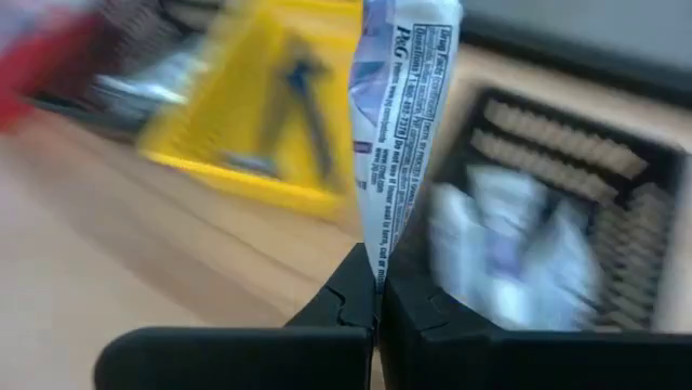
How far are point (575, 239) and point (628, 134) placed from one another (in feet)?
0.20

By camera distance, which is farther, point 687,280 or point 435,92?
point 687,280

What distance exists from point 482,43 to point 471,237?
7.08 inches

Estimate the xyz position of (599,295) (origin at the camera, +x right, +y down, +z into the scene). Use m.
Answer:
(0.125, 0.048, 0.170)

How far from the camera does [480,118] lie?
200mm

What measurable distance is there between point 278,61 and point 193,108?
0.09 metres

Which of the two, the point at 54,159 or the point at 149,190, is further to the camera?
the point at 54,159

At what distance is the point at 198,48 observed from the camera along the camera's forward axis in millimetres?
310

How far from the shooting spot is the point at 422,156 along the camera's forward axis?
8.5 cm

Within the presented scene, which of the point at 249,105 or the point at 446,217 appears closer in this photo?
the point at 446,217

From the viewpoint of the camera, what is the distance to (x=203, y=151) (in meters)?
0.22

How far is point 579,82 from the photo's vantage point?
0.849ft

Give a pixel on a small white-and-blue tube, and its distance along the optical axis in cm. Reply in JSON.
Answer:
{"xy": [406, 108], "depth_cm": 8.3}

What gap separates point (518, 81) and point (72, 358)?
1.150 feet

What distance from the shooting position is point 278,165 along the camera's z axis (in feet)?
0.80

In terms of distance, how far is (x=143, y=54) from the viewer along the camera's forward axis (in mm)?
292

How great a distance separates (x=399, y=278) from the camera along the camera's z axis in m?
0.08

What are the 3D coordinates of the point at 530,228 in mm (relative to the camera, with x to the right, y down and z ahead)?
(102, 17, 191)
